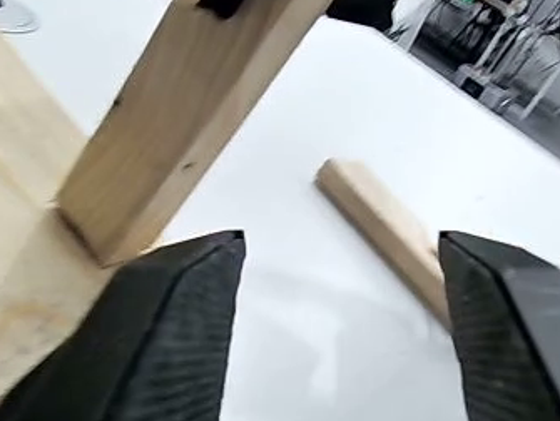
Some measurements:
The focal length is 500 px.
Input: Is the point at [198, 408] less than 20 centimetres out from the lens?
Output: Yes.
